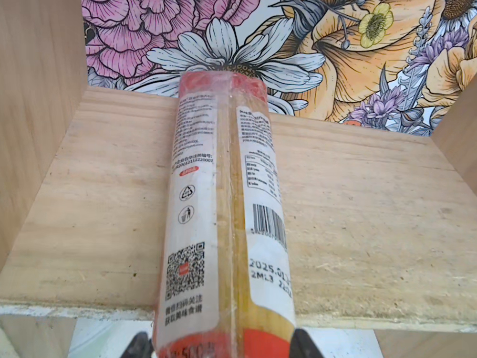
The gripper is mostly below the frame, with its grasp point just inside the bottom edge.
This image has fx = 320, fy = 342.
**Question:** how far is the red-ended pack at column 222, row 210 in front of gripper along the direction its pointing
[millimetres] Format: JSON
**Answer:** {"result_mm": 93}

